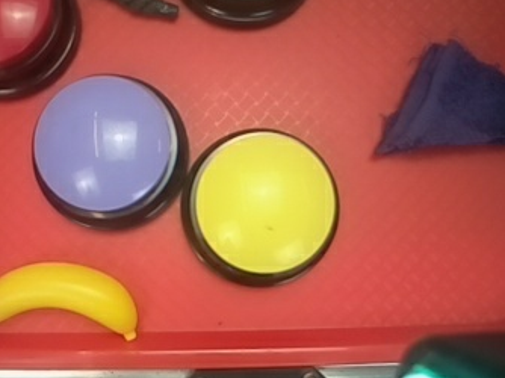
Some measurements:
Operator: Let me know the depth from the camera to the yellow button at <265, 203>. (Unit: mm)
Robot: Around 250 mm.
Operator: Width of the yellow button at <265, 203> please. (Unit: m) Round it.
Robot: Around 0.08 m.
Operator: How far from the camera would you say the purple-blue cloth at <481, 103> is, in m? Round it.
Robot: Around 0.28 m.
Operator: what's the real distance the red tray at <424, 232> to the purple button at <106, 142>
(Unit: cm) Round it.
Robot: Around 18 cm.
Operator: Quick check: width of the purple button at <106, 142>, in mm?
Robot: Around 77 mm.
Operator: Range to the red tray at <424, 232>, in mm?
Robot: Around 284 mm.
